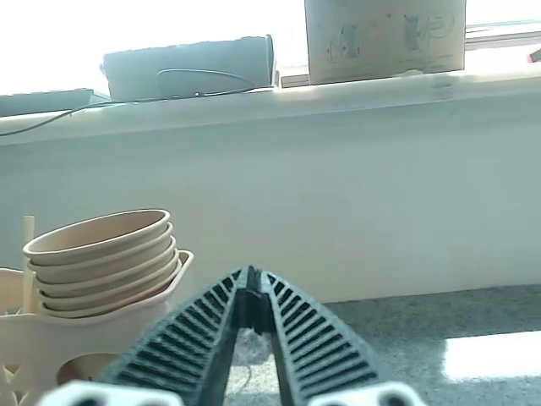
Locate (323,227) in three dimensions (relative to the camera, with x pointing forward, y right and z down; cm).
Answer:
(48.7, 5.6, 3.1)

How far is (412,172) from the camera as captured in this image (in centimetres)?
46.9

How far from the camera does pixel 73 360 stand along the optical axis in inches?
7.67

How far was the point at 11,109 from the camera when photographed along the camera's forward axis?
43.9cm

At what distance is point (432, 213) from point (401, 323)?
0.142 metres

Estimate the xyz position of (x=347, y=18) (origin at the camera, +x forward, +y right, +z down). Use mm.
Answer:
(464, 82, -224)

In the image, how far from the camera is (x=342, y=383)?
0.262ft

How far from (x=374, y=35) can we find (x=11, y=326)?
458 mm

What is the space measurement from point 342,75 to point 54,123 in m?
0.345

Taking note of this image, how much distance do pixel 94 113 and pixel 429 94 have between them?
0.376m

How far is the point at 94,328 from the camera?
7.35 inches

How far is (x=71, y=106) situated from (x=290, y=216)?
28.8 centimetres

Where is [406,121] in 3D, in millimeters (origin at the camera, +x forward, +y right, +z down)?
(454, 150, -98)

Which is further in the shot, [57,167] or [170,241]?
[57,167]

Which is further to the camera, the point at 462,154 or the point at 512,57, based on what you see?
the point at 512,57

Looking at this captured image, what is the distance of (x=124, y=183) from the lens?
477 millimetres

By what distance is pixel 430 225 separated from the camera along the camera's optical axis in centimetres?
48.4

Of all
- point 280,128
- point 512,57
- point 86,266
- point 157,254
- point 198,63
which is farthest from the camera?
point 512,57

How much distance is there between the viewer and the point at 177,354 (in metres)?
0.090

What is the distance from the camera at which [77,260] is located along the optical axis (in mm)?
179

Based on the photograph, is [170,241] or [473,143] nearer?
[170,241]

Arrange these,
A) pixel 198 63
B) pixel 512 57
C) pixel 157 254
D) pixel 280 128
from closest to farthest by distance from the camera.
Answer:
pixel 157 254, pixel 198 63, pixel 280 128, pixel 512 57

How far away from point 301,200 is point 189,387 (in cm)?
40.4
